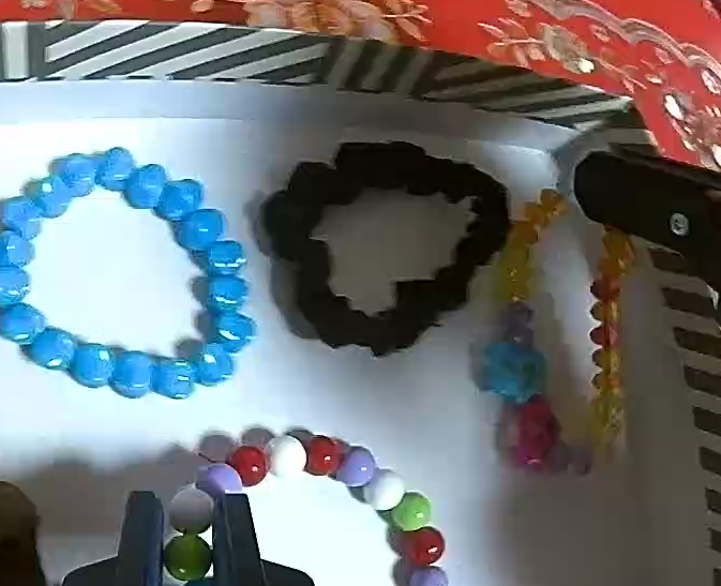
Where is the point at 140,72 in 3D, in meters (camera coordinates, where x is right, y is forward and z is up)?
(-0.050, 0.148, 0.055)

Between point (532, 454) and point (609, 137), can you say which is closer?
point (532, 454)

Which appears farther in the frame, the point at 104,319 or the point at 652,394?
the point at 652,394

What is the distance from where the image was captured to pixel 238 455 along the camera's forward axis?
0.141 meters

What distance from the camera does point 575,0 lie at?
0.293m

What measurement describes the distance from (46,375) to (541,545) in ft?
0.448

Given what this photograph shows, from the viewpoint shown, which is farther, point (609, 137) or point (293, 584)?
point (609, 137)

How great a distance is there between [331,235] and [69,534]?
0.099 meters

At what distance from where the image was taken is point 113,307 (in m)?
0.143

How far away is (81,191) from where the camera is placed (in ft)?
0.484

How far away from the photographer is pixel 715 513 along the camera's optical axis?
174 mm

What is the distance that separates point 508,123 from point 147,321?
128mm

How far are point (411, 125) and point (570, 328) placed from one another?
7.7cm

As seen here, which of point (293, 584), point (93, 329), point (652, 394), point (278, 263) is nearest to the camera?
point (293, 584)

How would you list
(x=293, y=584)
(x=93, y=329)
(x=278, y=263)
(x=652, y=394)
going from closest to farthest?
(x=293, y=584) < (x=93, y=329) < (x=278, y=263) < (x=652, y=394)

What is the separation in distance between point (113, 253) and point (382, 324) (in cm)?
6.7

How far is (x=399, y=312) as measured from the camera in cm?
16.4

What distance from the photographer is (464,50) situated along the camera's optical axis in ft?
0.775

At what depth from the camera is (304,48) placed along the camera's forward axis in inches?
6.12

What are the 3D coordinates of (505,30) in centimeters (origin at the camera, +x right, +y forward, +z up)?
(6.4, 25.4, 10.6)

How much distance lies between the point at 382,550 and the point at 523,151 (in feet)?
0.445

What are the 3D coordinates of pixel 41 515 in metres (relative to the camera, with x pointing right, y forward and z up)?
(-0.065, 0.121, -0.047)

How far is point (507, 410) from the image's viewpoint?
179mm
